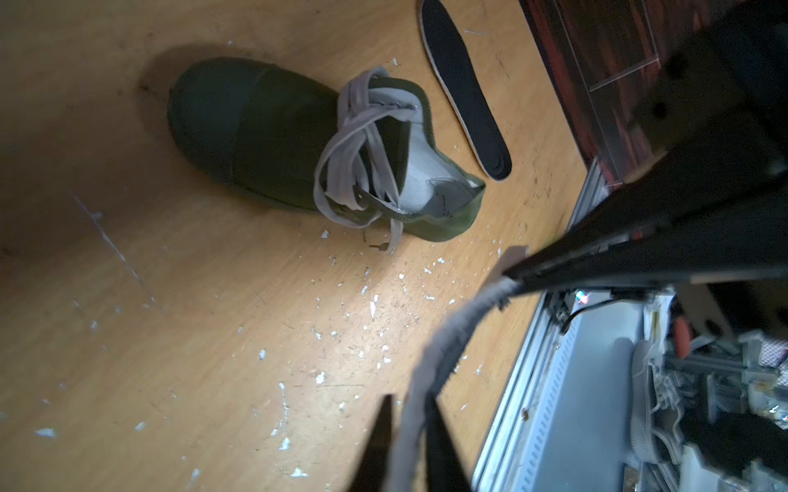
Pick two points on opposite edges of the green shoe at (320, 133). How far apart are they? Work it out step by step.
Actual size ~ 26.6 cm
Opposite edges: (177, 82), (483, 192)
Apparent size = sqrt((483 - 177)**2 + (192 - 82)**2) = 325 px
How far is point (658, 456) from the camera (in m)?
0.623
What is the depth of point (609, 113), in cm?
59.5
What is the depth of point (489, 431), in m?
0.366
